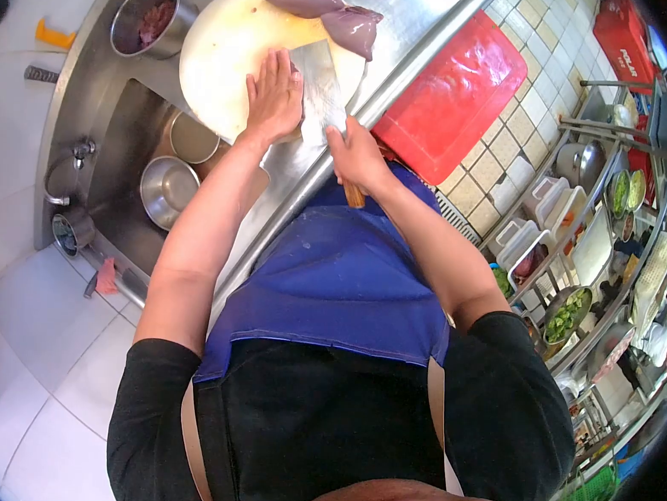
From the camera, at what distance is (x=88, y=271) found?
1.976ft

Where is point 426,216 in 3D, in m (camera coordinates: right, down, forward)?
(0.131, -0.046, 0.353)

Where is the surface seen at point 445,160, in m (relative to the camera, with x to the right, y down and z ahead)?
(0.379, -0.290, 0.782)

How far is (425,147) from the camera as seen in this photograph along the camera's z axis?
2.507 feet

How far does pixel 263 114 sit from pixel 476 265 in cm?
39.4

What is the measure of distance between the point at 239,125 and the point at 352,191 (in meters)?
0.245

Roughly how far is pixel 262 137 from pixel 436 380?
373 millimetres

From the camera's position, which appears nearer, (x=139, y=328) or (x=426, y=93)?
(x=139, y=328)

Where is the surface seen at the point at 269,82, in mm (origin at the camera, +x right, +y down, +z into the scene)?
(-105, -288, 375)

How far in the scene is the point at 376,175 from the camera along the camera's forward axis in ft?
1.195

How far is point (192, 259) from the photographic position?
290mm

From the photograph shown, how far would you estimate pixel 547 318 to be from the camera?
94.3cm

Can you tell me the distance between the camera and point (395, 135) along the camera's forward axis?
741 millimetres

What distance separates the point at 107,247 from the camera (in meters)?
0.662

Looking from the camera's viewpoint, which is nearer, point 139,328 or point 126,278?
point 139,328

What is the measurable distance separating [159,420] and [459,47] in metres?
1.070

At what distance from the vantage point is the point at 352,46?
0.359 meters

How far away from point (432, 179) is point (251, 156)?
0.648 metres

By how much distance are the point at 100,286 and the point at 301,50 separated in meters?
0.882

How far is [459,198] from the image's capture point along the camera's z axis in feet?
4.518
